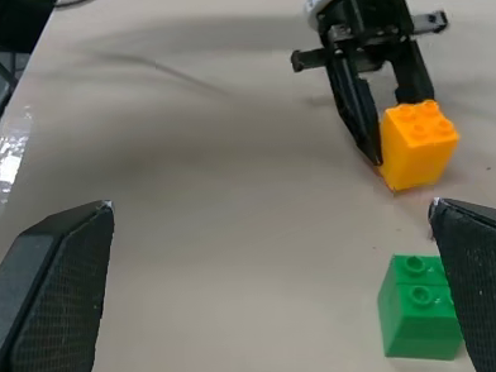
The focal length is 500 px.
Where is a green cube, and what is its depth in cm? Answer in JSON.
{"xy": [415, 304], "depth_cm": 19.9}
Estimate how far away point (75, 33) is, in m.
0.43
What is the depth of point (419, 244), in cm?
26.4
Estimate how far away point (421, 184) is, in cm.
29.0
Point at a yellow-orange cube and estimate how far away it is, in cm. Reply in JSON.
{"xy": [418, 138], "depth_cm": 26.4}
